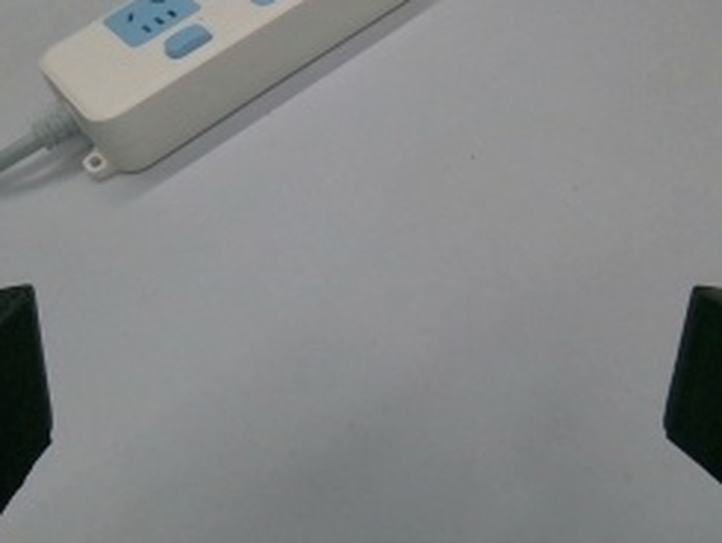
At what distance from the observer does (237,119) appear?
262 millimetres

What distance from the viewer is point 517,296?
19.3cm

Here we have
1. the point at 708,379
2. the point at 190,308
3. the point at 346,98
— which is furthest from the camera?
the point at 346,98

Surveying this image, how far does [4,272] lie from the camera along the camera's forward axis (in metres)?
0.23

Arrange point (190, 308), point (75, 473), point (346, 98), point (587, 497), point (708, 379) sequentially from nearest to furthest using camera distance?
point (708, 379) < point (587, 497) < point (75, 473) < point (190, 308) < point (346, 98)

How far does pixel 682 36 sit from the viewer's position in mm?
251

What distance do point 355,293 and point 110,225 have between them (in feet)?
0.34

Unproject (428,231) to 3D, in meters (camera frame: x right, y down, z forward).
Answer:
(0.022, -0.013, 0.213)

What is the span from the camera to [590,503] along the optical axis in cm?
15.5

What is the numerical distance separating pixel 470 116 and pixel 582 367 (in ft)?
0.35

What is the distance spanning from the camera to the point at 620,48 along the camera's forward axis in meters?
0.25

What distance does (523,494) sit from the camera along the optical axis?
15.8 cm

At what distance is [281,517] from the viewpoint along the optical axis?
0.16 meters

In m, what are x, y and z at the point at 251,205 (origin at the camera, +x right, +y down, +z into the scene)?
(-0.040, -0.024, 0.231)

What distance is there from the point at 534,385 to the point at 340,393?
0.05 meters

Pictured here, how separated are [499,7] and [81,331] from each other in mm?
213

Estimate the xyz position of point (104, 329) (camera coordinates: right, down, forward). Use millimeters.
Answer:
(-86, 19, 208)

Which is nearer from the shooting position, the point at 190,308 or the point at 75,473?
the point at 75,473

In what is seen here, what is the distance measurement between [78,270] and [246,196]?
0.07 metres

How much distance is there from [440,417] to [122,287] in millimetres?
119

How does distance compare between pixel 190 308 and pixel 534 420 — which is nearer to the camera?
pixel 534 420

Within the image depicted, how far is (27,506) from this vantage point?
6.83 inches

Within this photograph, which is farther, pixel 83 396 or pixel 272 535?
pixel 83 396
